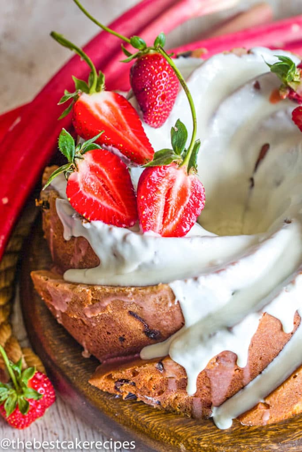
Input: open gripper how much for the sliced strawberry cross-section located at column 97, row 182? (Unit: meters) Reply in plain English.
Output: To grasp the sliced strawberry cross-section located at column 97, row 182, the gripper must open about 0.025 m.
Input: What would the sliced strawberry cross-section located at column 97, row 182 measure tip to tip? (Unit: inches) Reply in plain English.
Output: Lengthwise, the sliced strawberry cross-section located at column 97, row 182 comes in at around 1.7 in.
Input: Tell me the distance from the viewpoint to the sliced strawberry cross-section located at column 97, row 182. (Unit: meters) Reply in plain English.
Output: The camera sees the sliced strawberry cross-section located at column 97, row 182 at a depth of 0.315 m.
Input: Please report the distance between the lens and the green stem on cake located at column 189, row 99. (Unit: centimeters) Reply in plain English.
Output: The green stem on cake located at column 189, row 99 lies at roughly 30.2 cm from the camera.
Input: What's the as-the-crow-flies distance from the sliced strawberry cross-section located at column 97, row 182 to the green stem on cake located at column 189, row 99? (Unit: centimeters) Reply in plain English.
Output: The distance of the sliced strawberry cross-section located at column 97, row 182 from the green stem on cake located at column 189, row 99 is about 4.7 cm.
